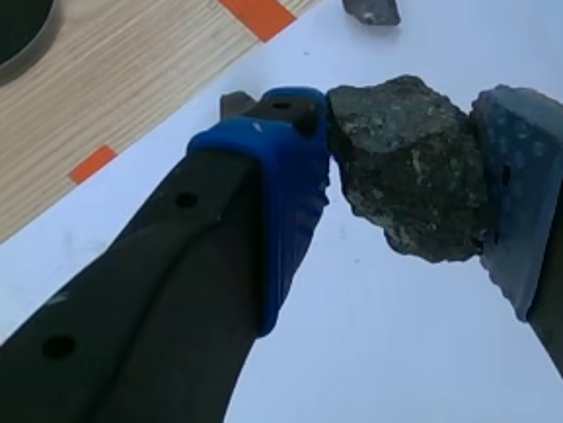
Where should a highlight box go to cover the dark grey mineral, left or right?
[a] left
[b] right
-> [b]
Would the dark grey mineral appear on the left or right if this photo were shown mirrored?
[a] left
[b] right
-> [a]
